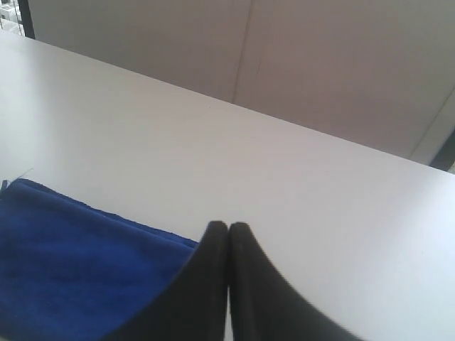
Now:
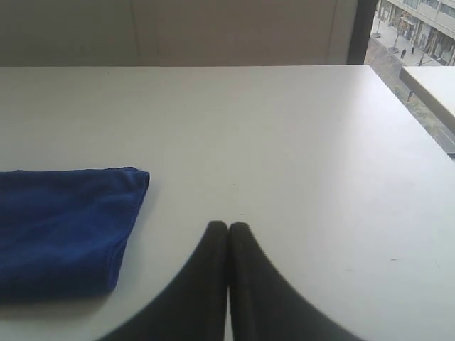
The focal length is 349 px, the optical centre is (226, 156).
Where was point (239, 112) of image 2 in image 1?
[324, 202]
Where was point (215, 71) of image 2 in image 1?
[311, 134]
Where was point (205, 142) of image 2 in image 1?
[283, 233]
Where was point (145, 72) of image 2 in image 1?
[244, 114]
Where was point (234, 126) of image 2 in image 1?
[315, 220]
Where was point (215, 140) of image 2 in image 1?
[293, 234]
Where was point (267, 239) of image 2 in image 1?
out of view
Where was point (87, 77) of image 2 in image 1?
[190, 106]
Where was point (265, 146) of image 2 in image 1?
[341, 261]
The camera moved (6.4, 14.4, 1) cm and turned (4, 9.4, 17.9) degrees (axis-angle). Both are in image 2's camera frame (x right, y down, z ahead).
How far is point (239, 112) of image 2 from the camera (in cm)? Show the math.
Same point in image 1: (324, 202)
Lens distortion: small
Corrected for the turn = (324, 202) rotated by (-4, -9.4, -17.9) degrees = (279, 202)
Shift in y = 202 - 112 = 90 px
Pixels from centre = 202 - 156 = 46 px
Depth = (focal length × move down - pixels from centre × move ahead) / shift = (349 × 14.4 - 46 × 1) / 90 = (5025.6 - 46) / 90 = 4979.6 / 90 = 55.3 cm
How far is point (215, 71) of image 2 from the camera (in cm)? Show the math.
Same point in image 1: (311, 134)
Lens distortion: small
Corrected for the turn = (311, 134) rotated by (-4, -9.4, -17.9) degrees = (246, 143)
Shift in y = 143 - 71 = 72 px
Pixels from centre = 143 - 156 = -13 px
Depth = (focal length × move down - pixels from centre × move ahead) / shift = (349 × 14.4 - (-13) × 1) / 72 = (5025.6 - (-13)) / 72 = 5038.6 / 72 = 70.0 cm
